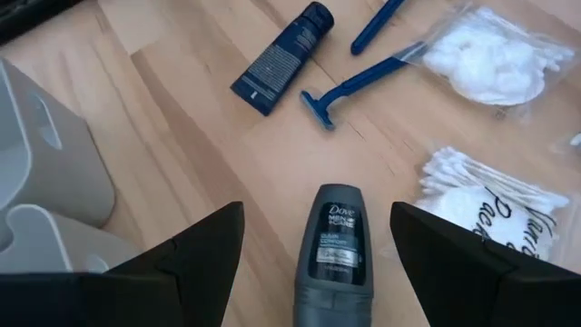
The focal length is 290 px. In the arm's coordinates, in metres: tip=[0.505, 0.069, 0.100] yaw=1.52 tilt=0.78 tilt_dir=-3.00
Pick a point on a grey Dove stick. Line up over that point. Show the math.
Grey Dove stick: at (331, 247)
Where the gripper would land: (333, 245)
Gap right in the picture ≈ -0.001 m
Gap up in the picture ≈ -0.001 m
Picture right, in the arm's axes = (cos(yaw), sin(yaw)) = (cos(1.52), sin(1.52)) = (0.051, 0.999)
Picture up, in the arm's axes = (-sin(yaw), cos(yaw)) = (-0.999, 0.051)
Move = gap right * picture right + gap up * picture up = -0.001 * (0.051, 0.999) + (-0.001) * (-0.999, 0.051) = (0.001, -0.001) m
Goal = tip + move = (0.505, 0.069) + (0.001, -0.001) = (0.506, 0.068) m
Distance to move = sqrt(0.001^2 + (-0.001)^2) = 0.001 m
Lined up already (within 0.02 m)? 0.001 < 0.02, so yes
